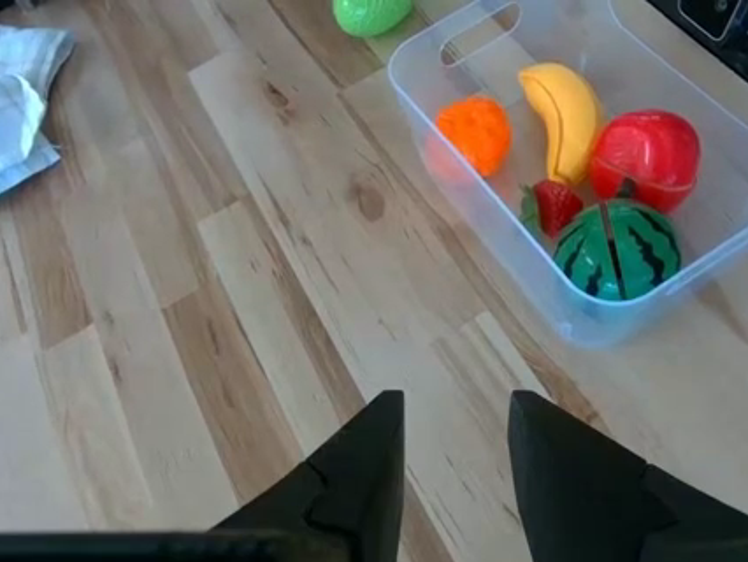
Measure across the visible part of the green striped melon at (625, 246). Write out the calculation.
Physical size ~ 5.7 cm
Edges: (560, 269), (673, 231)
Size in the image = sqrt((673 - 560)**2 + (269 - 231)**2) = 119 px
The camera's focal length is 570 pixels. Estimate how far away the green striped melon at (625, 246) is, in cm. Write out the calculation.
Distance from the camera = focal length * physical size / size in the image = 570 * 5.7 / 119 = 27.3 cm
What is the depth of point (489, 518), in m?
0.286
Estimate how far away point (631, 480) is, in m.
0.070
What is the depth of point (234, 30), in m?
0.463
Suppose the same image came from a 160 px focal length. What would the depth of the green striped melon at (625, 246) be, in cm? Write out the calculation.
Distance from the camera = focal length * physical size / size in the image = 160 * 5.7 / 119 = 7.7 cm
